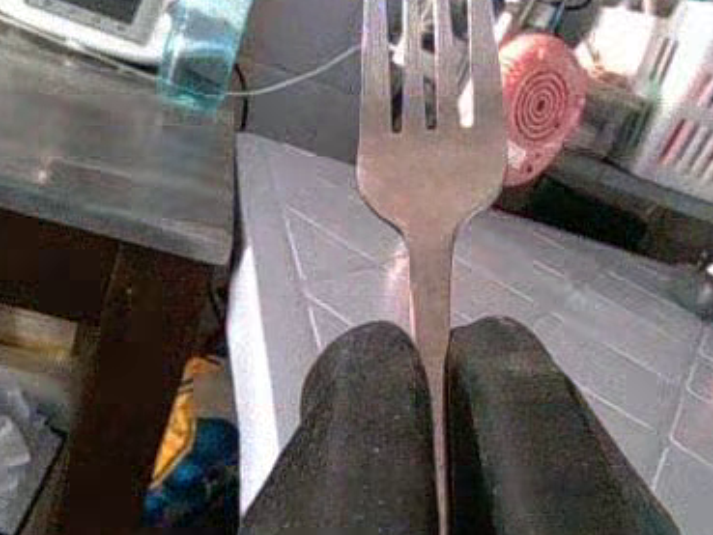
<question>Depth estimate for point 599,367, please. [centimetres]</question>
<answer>51.1</answer>
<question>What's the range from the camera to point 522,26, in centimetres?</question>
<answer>80.8</answer>
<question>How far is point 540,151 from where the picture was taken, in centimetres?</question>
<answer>81.1</answer>
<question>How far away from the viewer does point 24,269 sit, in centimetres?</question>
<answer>50.6</answer>
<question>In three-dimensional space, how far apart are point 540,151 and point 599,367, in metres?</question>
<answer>0.355</answer>
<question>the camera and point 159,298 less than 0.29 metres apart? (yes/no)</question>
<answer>No.</answer>
